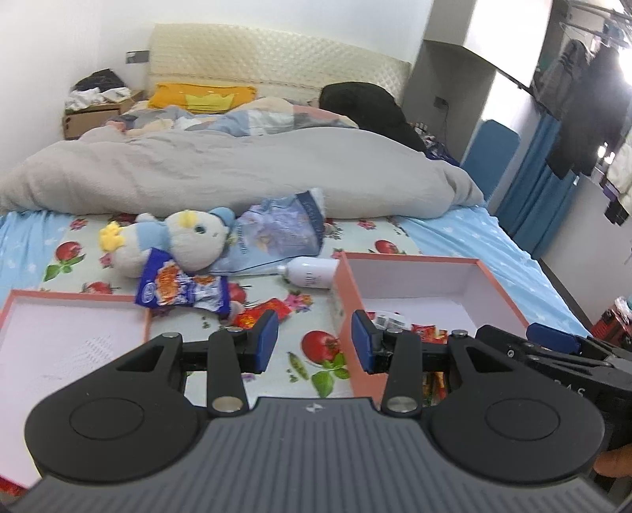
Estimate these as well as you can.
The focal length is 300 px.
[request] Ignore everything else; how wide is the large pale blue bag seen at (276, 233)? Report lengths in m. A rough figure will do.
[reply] 0.15
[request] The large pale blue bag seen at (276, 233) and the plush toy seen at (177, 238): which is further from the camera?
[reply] large pale blue bag
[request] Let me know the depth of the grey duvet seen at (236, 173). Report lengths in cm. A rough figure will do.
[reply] 74
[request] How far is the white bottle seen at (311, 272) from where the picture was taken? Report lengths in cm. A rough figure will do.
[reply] 56
